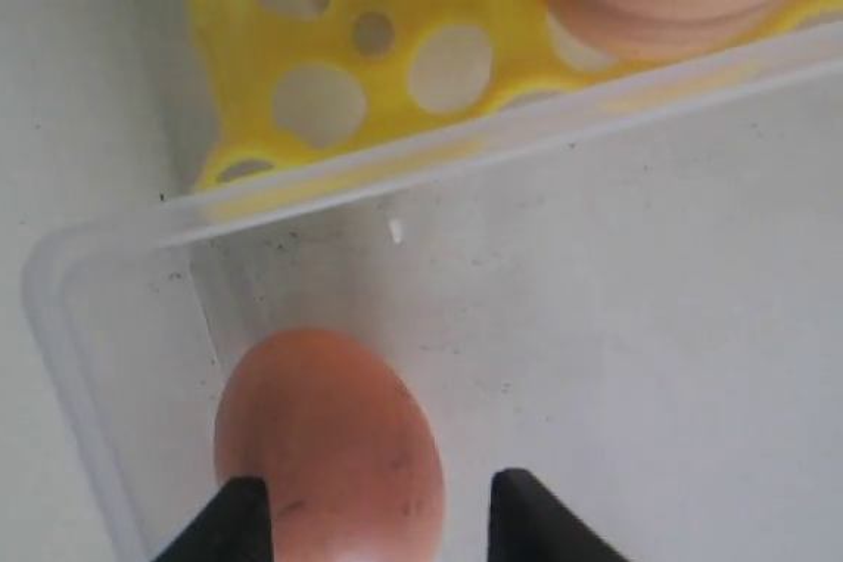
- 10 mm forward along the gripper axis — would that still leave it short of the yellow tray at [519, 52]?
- yep
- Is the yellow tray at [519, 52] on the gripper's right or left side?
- right
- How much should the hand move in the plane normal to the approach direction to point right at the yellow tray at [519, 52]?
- 23 mm to the right, 74 mm up
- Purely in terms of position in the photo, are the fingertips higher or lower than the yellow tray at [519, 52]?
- lower
